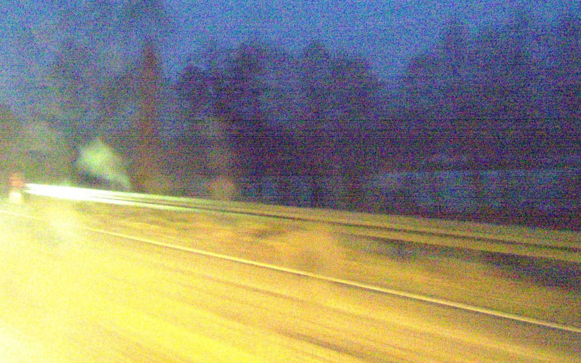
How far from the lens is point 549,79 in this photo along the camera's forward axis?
43.1m

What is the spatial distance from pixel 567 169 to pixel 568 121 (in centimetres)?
415

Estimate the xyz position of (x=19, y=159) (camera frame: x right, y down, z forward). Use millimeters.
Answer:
(-37250, -2861, 55131)

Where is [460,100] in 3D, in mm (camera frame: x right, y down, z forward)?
(16128, -7585, 42637)

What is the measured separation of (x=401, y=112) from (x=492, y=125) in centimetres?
1638

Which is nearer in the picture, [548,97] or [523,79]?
[548,97]

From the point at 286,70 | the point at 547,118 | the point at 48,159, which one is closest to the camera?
the point at 547,118

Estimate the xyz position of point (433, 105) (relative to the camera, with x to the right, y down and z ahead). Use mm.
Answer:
(13392, -7092, 41910)

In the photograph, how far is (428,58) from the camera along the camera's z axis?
148ft

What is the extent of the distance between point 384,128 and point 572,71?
22853 mm

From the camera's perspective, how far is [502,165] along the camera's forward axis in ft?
139

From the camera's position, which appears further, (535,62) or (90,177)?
(90,177)

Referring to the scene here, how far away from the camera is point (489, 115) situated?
46.2 metres

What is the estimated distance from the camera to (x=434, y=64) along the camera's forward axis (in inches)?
1758

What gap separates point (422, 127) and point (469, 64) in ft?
24.1

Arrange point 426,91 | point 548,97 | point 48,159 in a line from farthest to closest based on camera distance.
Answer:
1. point 48,159
2. point 426,91
3. point 548,97

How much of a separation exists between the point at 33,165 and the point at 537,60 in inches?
2382

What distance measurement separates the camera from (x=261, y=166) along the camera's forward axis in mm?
49387

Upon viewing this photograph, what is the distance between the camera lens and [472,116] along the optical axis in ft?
130

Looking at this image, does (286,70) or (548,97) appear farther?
(286,70)

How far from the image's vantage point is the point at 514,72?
3780 centimetres

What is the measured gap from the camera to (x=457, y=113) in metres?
42.7

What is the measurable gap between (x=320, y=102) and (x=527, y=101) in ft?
73.5
